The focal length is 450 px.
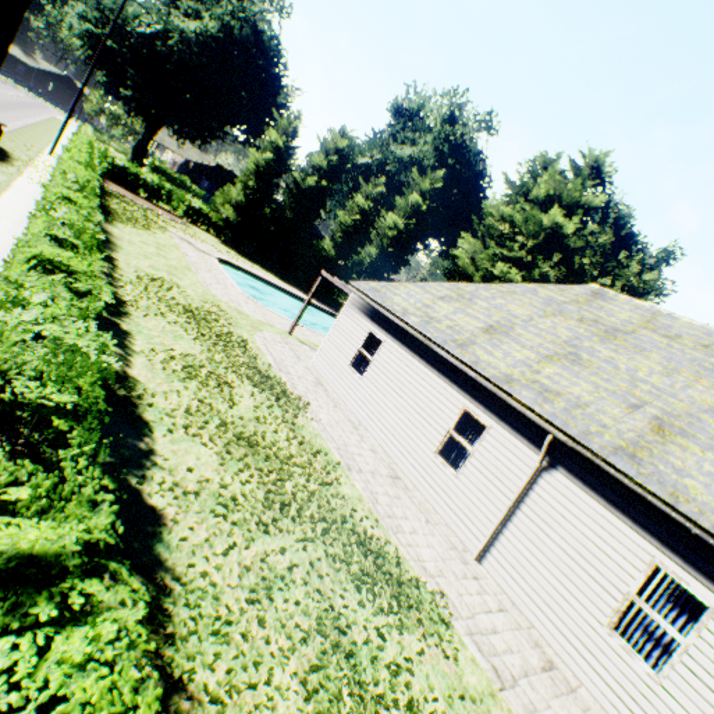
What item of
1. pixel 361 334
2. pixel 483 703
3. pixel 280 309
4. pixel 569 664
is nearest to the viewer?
pixel 483 703

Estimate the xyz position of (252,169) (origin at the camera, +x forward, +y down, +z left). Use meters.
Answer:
(35.56, -15.22, 8.37)

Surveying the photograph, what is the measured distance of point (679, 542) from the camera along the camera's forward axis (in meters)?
7.40

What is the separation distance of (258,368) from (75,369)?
8.76 meters

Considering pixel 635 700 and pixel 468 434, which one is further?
pixel 468 434

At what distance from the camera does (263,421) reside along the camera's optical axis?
10.4 m

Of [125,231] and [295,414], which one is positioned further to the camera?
[125,231]

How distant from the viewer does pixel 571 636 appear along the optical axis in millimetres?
8171

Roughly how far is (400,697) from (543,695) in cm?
301

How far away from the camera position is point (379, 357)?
14.5 meters

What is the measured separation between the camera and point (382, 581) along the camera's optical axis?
731cm

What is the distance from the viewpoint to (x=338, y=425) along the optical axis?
12.9 meters

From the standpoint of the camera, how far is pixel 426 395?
12492 millimetres

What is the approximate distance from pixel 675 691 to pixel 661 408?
5061 millimetres

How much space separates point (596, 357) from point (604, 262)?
61484 mm

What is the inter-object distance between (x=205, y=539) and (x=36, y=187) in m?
19.1

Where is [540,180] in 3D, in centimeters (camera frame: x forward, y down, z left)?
(4193, -1727, -1792)

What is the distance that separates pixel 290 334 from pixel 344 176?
41260mm

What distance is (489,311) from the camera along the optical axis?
45.8ft

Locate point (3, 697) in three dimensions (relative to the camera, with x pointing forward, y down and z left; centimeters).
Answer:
(199, 142, 148)

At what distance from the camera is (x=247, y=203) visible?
36115mm

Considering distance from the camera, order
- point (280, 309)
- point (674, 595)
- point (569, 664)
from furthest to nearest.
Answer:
point (280, 309)
point (569, 664)
point (674, 595)

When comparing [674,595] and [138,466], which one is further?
[674,595]
